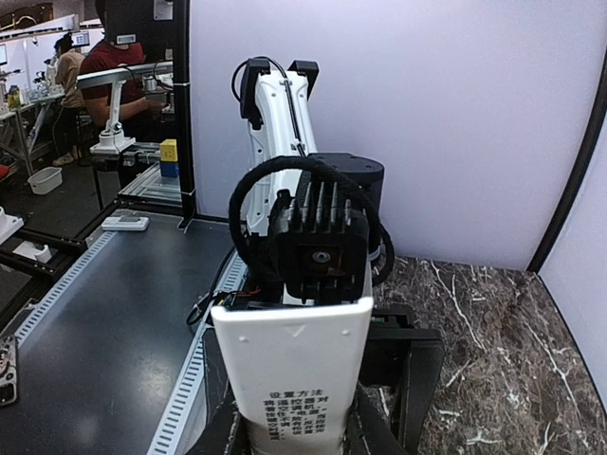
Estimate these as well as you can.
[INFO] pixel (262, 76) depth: 368 millimetres
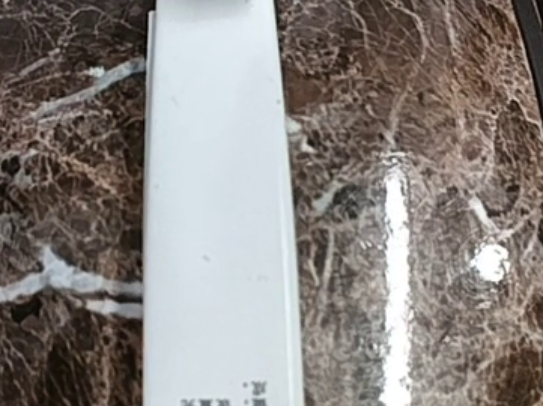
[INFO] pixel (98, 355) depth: 112 millimetres
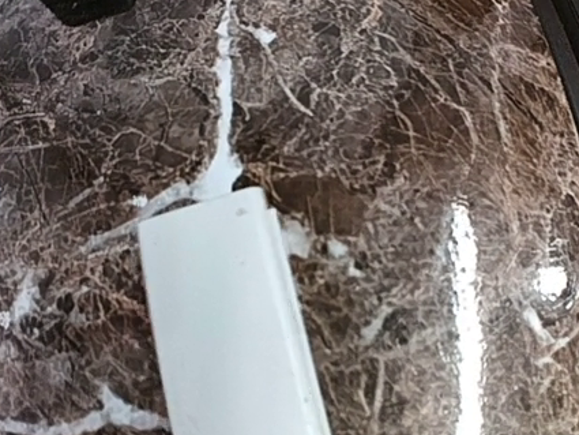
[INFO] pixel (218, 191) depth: 129 millimetres
